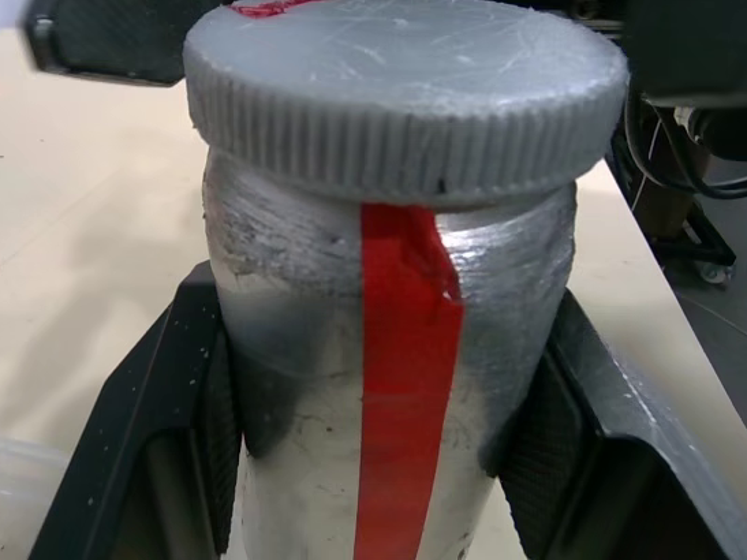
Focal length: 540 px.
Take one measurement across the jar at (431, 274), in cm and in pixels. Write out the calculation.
Real size ≈ 4.2 cm
Edges: (215, 274), (568, 274)
Apparent size = 568 - 215 = 353 px
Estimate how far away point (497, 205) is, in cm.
5.5
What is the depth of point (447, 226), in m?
0.054
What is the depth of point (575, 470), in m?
0.061
